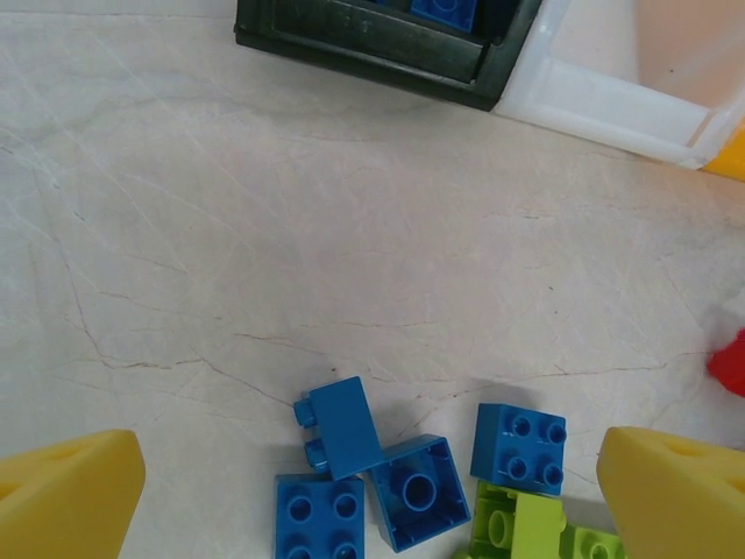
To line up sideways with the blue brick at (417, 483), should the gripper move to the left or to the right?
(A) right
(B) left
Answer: (A) right
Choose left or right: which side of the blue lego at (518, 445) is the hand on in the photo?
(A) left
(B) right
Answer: (A) left
